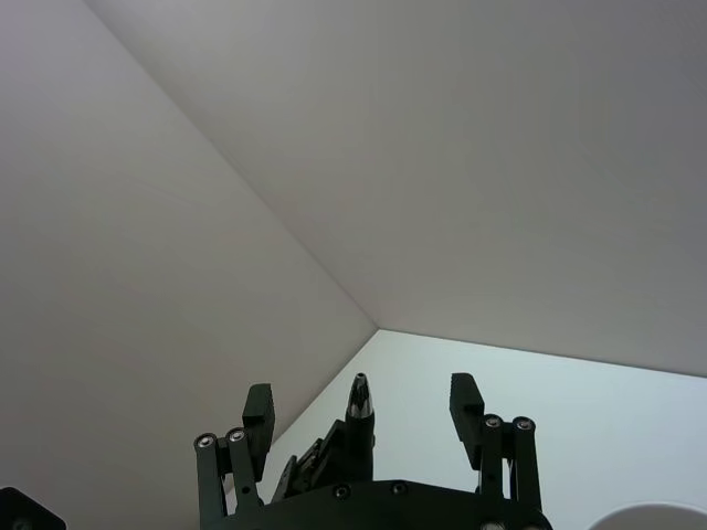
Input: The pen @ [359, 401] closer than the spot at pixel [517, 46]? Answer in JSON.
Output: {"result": true}
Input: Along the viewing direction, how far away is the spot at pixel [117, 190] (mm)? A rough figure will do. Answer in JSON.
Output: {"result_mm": 789}
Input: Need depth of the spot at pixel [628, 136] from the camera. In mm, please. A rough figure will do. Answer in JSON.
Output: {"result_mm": 250}
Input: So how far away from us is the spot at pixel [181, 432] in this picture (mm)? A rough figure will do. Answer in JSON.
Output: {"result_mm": 795}
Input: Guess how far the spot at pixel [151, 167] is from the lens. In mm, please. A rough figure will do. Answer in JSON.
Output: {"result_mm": 816}
